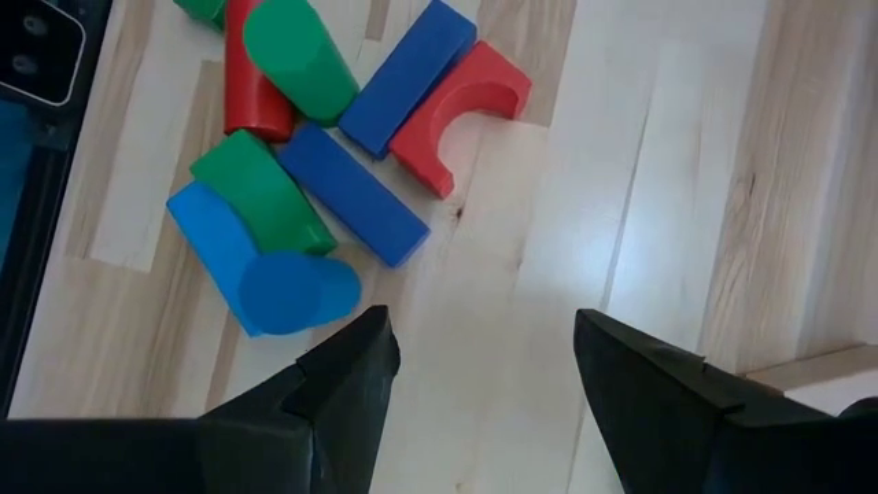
Prompt: Want the green cylinder at column 294, row 54 closer to the image centre? Push it from which side, right or left?
Response: Left.

Prompt: To crop the red curved block at column 486, row 84 out of this picture while leaving the green cylinder at column 294, row 54 in, which edge, left or right, should the crop come from?
Response: Right.

Prompt: From the camera's view, which side of the small blue block at column 327, row 172 should you push, left or right, to slide it toward the red curved block at column 486, row 84?
Response: Left.

